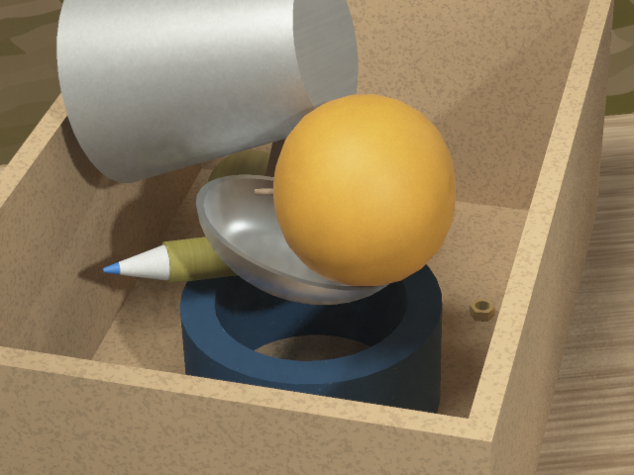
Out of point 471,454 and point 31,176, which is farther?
point 31,176

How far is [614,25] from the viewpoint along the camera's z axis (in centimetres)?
285.6

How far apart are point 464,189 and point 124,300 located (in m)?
0.170

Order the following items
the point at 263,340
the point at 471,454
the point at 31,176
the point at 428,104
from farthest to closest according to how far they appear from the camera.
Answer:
the point at 428,104
the point at 263,340
the point at 31,176
the point at 471,454

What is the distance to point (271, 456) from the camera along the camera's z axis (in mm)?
545

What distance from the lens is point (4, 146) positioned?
8.515 feet

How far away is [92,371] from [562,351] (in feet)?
0.824

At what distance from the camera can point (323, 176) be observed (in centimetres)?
60.3

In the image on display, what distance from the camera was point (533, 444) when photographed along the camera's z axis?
657 mm

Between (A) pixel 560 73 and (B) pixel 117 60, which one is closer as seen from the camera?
(B) pixel 117 60

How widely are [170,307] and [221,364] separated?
0.371 feet

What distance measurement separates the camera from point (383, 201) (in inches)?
23.63

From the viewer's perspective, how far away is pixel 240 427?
542 mm

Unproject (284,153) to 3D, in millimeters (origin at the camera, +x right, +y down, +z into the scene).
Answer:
(-11, -30, 621)

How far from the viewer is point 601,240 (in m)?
0.805

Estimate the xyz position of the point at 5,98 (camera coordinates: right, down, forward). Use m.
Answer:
(-0.481, -0.215, 2.710)

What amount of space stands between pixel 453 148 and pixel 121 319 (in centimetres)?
17.4
